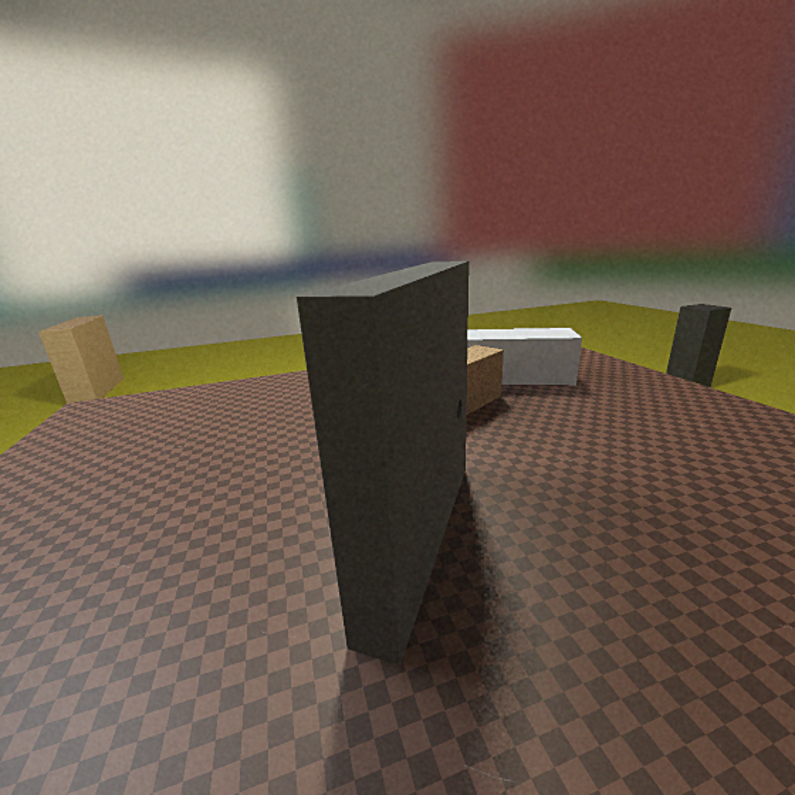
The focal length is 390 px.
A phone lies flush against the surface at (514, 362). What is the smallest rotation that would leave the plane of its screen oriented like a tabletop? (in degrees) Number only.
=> 90
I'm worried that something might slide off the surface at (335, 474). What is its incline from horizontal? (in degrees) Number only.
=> 90
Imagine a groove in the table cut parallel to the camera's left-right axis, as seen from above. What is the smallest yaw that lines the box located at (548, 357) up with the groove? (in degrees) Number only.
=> 8
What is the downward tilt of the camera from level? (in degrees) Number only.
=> 22
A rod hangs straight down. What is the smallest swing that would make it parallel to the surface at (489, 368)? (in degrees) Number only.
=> 0
